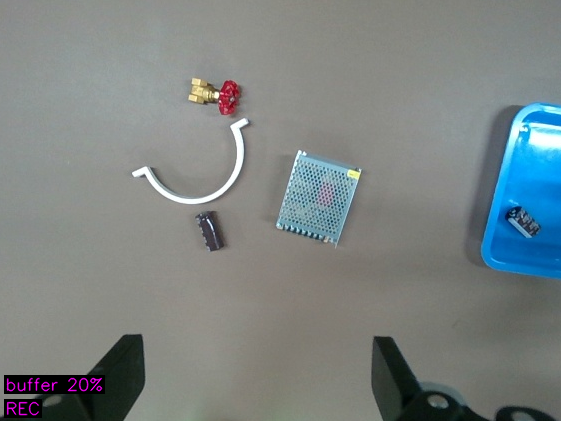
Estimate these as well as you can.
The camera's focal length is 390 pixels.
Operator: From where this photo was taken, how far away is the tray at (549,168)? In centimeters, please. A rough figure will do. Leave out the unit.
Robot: 62
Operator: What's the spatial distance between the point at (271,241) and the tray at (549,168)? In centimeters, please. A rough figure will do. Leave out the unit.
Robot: 46
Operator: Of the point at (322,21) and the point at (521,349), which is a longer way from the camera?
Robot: point at (521,349)
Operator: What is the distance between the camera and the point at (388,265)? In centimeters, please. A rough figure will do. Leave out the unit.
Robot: 65
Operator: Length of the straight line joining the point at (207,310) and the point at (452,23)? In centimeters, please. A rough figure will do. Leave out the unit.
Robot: 60
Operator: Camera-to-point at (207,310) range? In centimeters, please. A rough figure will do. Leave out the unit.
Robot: 67
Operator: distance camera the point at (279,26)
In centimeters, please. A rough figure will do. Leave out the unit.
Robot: 59
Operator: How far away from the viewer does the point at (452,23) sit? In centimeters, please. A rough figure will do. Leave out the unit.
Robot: 58
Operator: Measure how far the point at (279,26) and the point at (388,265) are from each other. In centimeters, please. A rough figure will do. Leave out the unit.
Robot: 42
